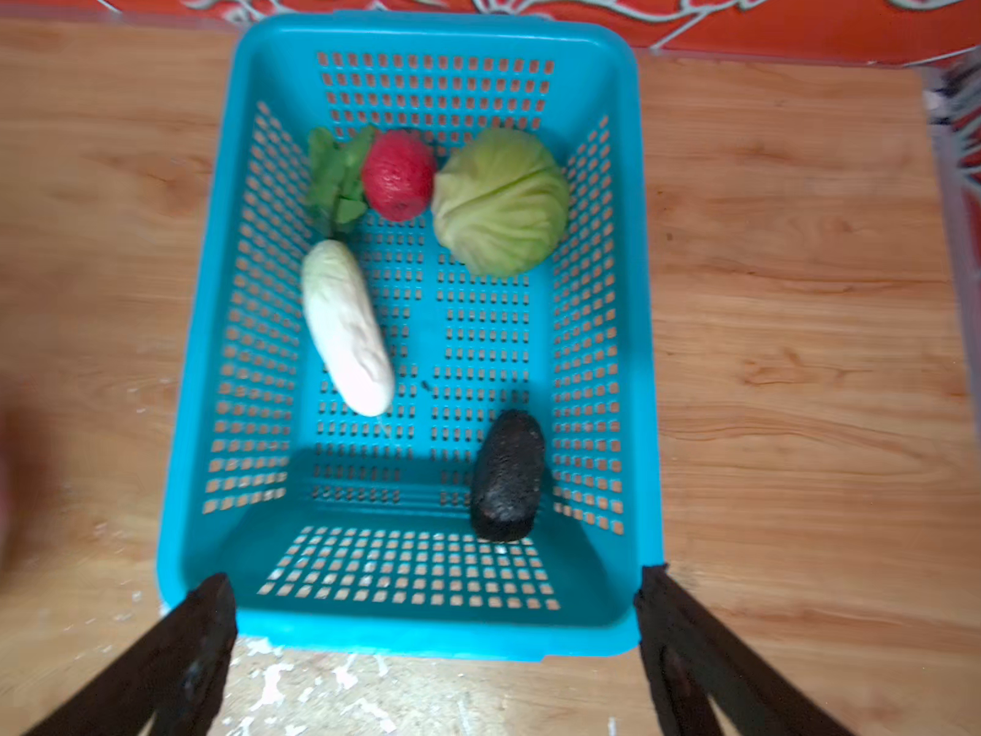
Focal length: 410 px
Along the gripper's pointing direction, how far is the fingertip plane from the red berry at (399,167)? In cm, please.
27.4
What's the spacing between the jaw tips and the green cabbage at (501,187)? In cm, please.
24.1
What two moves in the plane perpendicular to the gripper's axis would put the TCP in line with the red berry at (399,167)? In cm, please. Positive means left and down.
+2.4, -6.6
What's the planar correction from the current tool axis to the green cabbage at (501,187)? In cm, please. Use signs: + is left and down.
-4.7, -5.7
